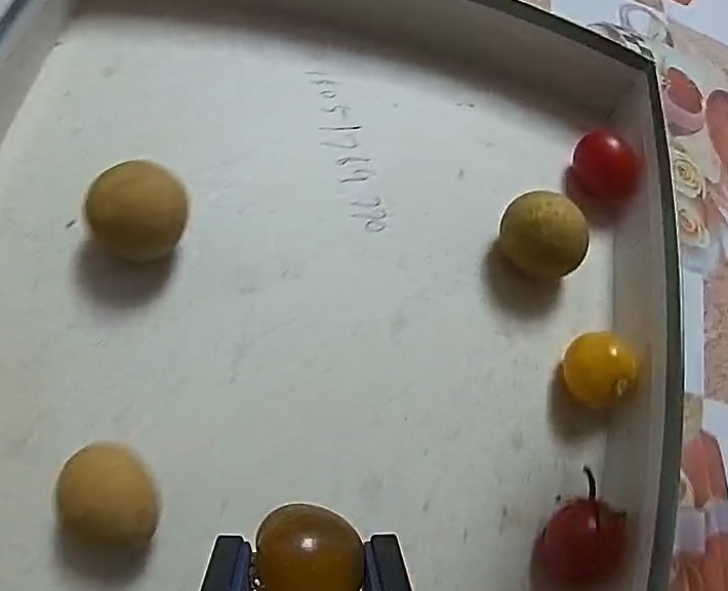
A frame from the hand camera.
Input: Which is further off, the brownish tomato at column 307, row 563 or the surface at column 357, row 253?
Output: The surface at column 357, row 253 is farther.
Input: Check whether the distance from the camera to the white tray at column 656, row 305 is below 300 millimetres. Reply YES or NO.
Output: YES
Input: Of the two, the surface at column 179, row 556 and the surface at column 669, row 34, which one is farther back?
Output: The surface at column 669, row 34 sits farther back.
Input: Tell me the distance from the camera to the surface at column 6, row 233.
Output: About 164 millimetres.
